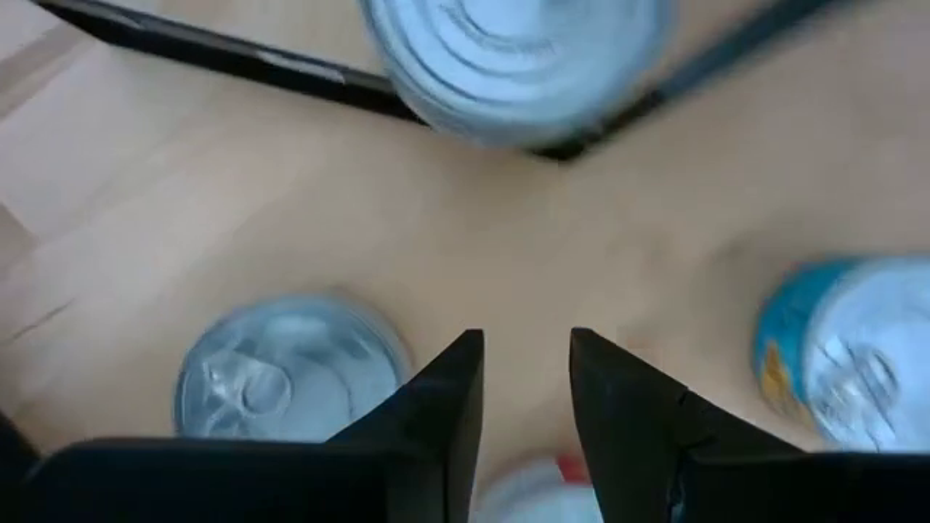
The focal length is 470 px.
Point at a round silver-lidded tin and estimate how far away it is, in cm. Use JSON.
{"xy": [292, 368], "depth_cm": 17.8}
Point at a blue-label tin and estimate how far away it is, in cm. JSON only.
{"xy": [840, 350], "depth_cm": 18.6}
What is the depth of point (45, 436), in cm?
20.9
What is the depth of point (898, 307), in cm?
18.5
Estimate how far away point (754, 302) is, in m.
0.213
